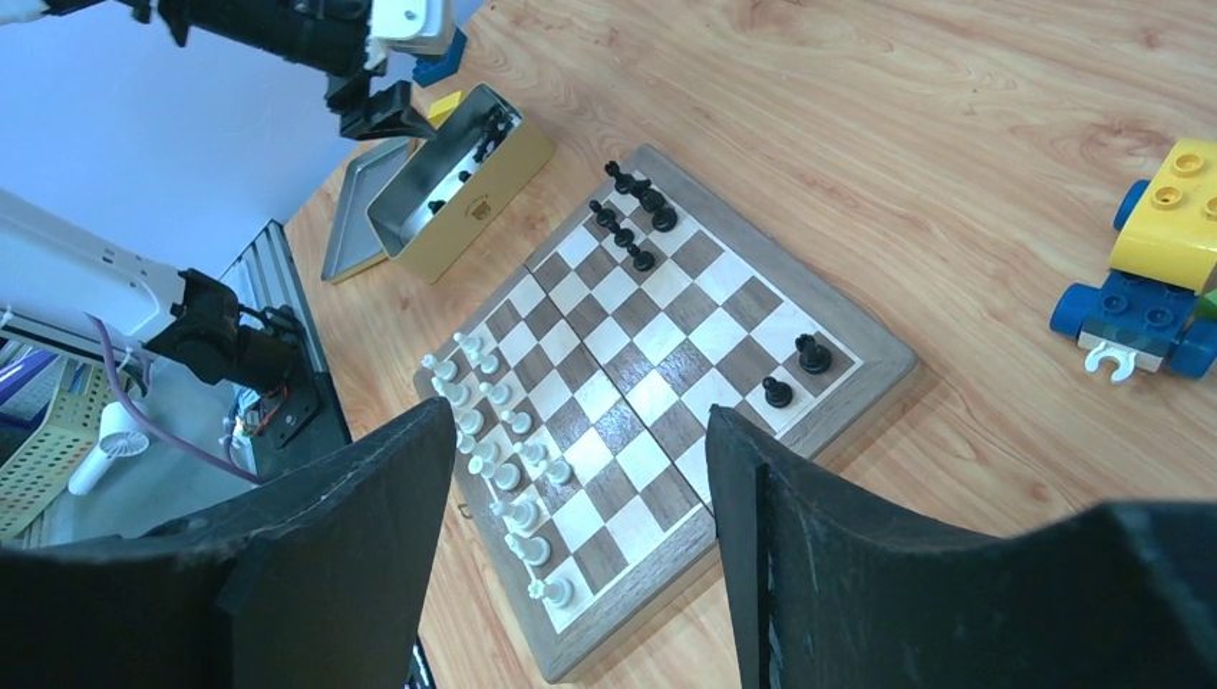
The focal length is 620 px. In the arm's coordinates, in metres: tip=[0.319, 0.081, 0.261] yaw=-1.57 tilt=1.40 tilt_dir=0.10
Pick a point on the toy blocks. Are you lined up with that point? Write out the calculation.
Toy blocks: at (1170, 214)
Where the gripper would land if lowered vertically: (807, 561)
Offset right in the image ≈ 0.180 m
Offset up in the image ≈ 0.107 m
Image right, in the arm's axes = (cos(yaw), sin(yaw)) = (cos(-1.57), sin(-1.57)) = (0.001, -1.000)
Image up, in the arm's axes = (-sin(yaw), cos(yaw)) = (1.000, 0.001)
Move = offset right × image right + offset up × image up = 0.180 × (0.001, -1.000) + 0.107 × (1.000, 0.001) = (0.107, -0.180) m
Goal = tip + move = (0.319, 0.081) + (0.107, -0.180) = (0.426, -0.099) m
Length of the move = √(0.107² + (-0.180)²) = 0.209 m
Lined up (within 0.02 m)? 0.209 ≥ 0.02, so no
